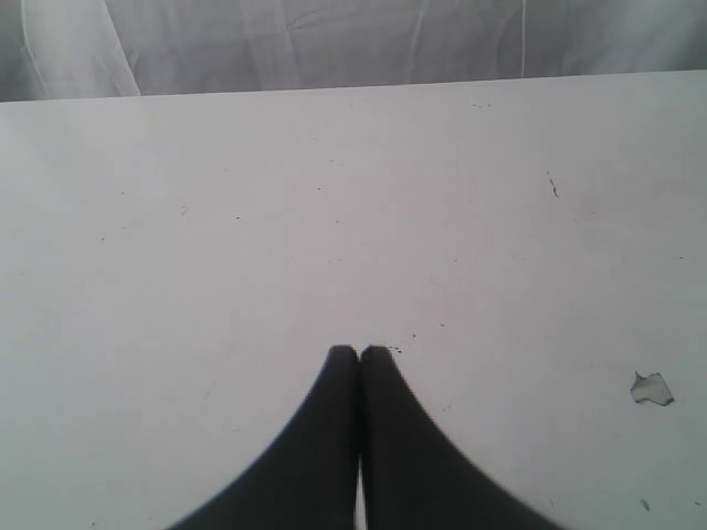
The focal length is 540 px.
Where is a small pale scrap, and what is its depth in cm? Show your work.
Location: (649, 389)
Edges: (631, 388), (668, 390)
Size in pixels = sqrt((668 - 631)^2 + (390 - 388)^2) = 37 px
Actual size ≈ 1.9 cm
Distance from the camera = focal length * actual size / size in pixels = 540 * 1.9 / 37 = 27.7 cm
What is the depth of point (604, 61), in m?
0.731
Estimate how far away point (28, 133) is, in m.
0.656
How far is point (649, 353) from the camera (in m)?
0.317
